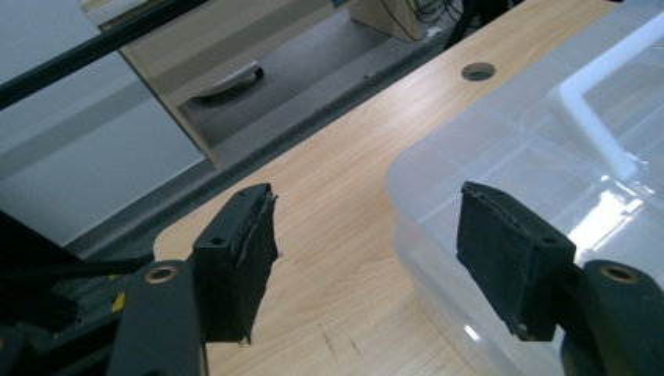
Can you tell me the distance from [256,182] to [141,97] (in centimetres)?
98.6

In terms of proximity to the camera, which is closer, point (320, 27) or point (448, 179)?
point (448, 179)

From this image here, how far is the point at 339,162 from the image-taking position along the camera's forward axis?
1.595 ft

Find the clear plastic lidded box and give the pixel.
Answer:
[550, 141]

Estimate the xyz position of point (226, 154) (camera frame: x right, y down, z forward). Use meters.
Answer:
(-0.495, -0.154, 1.584)

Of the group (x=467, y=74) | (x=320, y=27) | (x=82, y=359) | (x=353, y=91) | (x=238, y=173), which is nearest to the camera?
(x=82, y=359)

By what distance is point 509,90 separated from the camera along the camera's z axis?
9.03 inches

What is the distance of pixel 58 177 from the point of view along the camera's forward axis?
123.6 centimetres

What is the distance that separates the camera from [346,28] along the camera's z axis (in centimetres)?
201.3

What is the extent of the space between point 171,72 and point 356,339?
4.154ft

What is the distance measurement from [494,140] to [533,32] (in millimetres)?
467

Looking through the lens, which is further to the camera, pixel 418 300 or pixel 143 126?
pixel 143 126

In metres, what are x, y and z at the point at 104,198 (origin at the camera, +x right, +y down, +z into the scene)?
(-0.923, 0.044, 1.363)

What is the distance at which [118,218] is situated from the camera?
1.430 meters

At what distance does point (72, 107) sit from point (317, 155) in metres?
1.090

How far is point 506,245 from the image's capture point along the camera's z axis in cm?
7.9

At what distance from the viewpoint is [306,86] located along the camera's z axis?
1.751 metres

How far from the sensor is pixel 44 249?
1.118 m
